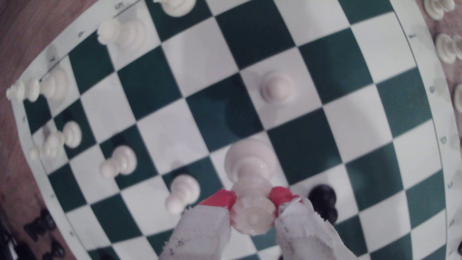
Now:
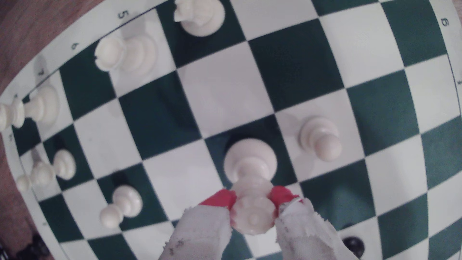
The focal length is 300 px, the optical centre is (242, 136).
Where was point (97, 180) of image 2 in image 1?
[100, 144]
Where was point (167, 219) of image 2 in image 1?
[157, 174]
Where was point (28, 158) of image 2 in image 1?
[40, 134]
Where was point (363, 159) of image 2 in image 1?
[321, 108]
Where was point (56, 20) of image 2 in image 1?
[64, 16]
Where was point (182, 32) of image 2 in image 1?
[164, 15]
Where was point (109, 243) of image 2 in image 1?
[109, 205]
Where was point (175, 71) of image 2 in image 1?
[160, 46]
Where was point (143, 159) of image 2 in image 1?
[137, 120]
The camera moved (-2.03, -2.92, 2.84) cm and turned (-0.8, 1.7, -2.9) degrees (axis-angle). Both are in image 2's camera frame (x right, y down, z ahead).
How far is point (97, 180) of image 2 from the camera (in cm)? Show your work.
Same point in image 1: (100, 144)
Lens distortion: too large to triangulate
Depth: about 15.9 cm
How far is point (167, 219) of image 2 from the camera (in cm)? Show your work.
Same point in image 1: (157, 174)
Lens distortion: too large to triangulate
Depth: about 15.9 cm
